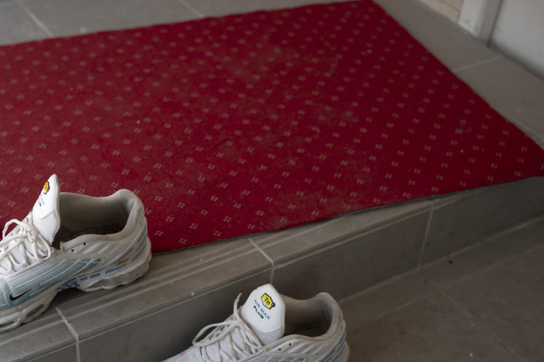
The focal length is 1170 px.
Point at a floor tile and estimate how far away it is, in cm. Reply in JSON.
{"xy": [333, 230], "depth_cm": 166.0}
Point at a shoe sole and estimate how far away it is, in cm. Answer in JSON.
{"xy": [38, 301], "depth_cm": 148.9}
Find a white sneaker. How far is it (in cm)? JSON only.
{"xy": [47, 259], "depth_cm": 145.5}
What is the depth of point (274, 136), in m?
1.823
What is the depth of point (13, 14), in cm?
216.8
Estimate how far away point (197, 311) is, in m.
1.580
